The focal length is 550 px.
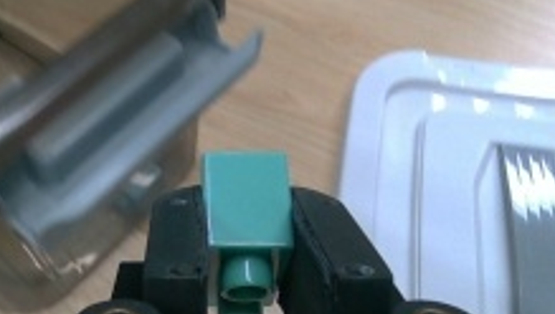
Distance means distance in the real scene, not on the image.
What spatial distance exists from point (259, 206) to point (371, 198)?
0.18m

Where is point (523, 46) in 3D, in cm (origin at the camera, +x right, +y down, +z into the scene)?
(13.7, -6.1, 33.9)

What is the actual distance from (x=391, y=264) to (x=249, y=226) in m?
0.17

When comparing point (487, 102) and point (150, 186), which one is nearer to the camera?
point (150, 186)

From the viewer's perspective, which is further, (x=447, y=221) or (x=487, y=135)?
(x=487, y=135)

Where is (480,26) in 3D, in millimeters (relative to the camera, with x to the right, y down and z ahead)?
(117, -76, 349)

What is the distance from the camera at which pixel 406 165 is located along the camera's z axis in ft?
0.91

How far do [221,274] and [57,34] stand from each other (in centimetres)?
28.2

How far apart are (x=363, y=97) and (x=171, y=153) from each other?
11.3 centimetres

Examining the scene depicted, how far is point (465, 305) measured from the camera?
0.23m

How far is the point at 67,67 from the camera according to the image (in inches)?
5.49

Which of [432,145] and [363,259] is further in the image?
[432,145]

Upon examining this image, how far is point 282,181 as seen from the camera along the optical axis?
0.301ft

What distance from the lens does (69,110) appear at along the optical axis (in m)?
0.14

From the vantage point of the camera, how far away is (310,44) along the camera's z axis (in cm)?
33.3

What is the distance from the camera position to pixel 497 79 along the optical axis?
0.31m

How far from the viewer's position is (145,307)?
0.07m

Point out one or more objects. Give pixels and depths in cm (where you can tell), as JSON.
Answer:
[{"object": "green brick", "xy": [247, 203], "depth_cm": 8.9}, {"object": "grey latch", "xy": [153, 107]}]
